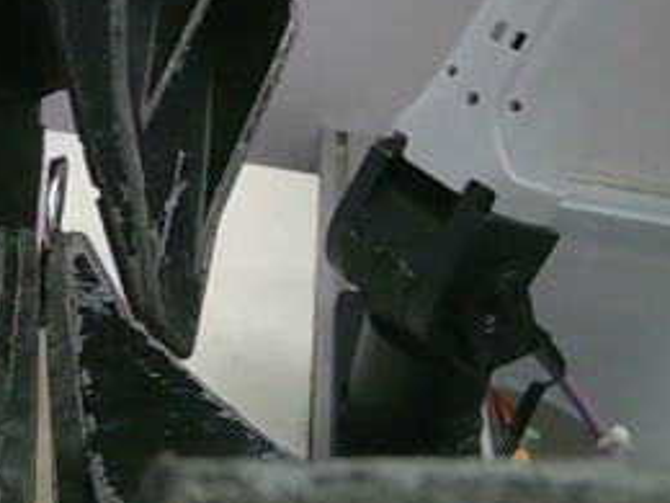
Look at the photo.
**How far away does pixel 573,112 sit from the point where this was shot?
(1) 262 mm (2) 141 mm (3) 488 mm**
3

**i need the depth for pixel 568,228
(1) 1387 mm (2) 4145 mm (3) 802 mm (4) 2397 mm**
3

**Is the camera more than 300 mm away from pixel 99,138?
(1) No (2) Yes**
1

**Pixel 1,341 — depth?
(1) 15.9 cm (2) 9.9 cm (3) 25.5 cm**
2

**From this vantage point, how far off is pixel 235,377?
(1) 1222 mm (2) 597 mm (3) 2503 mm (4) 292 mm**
2

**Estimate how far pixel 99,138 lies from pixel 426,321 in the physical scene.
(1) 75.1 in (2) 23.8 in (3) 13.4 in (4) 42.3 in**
3

